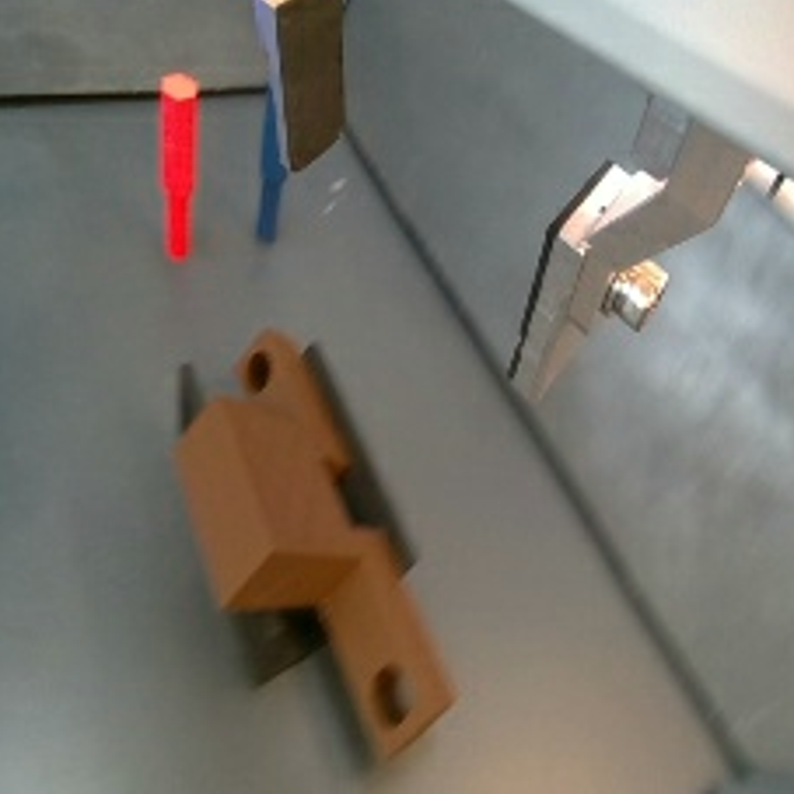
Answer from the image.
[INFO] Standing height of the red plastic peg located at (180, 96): 9.9 centimetres
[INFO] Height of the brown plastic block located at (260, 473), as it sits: 9.4 centimetres
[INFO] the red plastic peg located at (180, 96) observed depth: 32.8 centimetres
